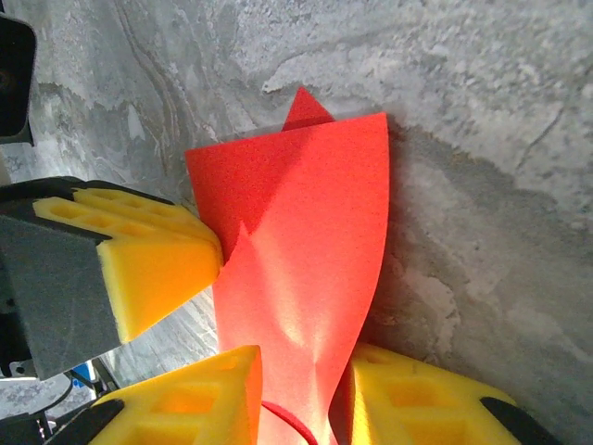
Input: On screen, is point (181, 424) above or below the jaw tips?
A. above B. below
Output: B. below
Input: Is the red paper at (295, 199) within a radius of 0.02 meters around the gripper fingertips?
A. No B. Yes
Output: A. No
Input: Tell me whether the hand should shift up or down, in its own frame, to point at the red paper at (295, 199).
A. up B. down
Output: A. up
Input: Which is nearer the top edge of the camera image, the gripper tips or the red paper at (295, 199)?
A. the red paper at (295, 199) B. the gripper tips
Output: A. the red paper at (295, 199)
